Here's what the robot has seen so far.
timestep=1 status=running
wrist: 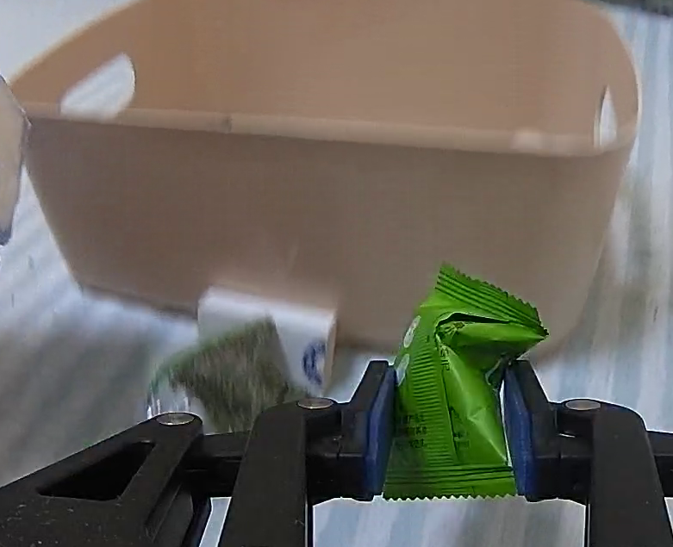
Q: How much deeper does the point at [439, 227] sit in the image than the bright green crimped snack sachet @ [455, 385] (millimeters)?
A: Approximately 113 millimeters.
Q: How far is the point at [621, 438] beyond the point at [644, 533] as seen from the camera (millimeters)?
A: Approximately 21 millimeters.
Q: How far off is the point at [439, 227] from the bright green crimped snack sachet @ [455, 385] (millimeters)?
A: Approximately 120 millimeters.
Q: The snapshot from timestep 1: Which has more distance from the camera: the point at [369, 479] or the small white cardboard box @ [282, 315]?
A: The small white cardboard box @ [282, 315].
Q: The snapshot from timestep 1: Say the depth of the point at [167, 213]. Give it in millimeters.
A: Approximately 260 millimeters.
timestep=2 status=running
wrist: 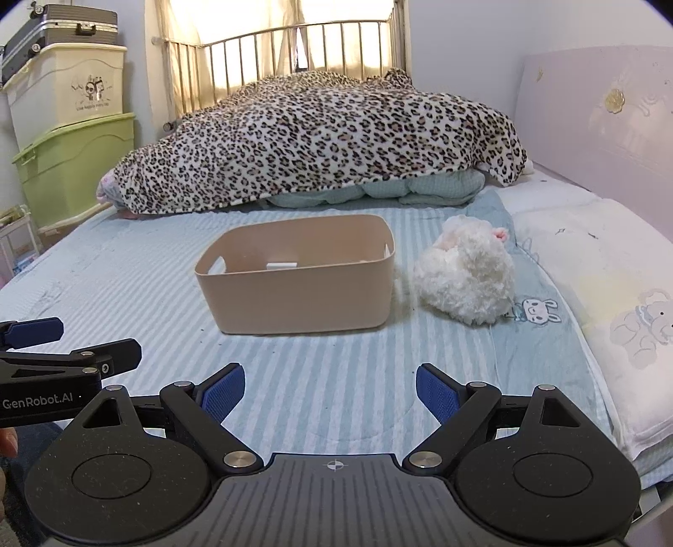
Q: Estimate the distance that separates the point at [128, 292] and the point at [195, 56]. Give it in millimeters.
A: Approximately 2017 millimeters.
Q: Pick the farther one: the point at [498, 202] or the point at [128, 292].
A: The point at [498, 202].
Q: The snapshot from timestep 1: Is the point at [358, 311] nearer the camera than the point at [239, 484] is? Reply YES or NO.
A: NO.
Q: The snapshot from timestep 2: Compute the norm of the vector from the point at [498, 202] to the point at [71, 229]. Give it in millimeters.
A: Approximately 1664 millimeters.
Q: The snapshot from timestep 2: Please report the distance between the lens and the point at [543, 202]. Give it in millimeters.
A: Approximately 699 millimeters.
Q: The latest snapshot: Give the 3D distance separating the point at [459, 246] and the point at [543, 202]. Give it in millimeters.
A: Approximately 508 millimeters.
